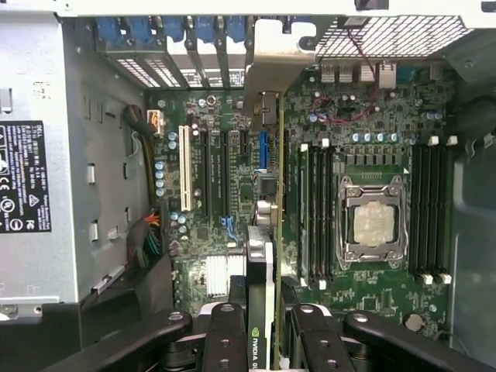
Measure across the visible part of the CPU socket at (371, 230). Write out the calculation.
Actual span ~ 8.2 cm
Endpoints: (370, 186), (372, 261)
Span in the image = sqrt((372 - 370)**2 + (261 - 186)**2) = 75 px
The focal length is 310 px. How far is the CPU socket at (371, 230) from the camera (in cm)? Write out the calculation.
Distance = focal length * actual span / span in the image = 310 * 8.2 / 75 = 33.9 cm
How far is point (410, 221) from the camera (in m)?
0.332
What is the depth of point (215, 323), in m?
0.095
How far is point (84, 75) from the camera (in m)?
0.192
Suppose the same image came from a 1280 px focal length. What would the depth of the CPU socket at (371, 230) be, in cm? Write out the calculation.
Distance = focal length * actual span / span in the image = 1280 * 8.2 / 75 = 139.9 cm
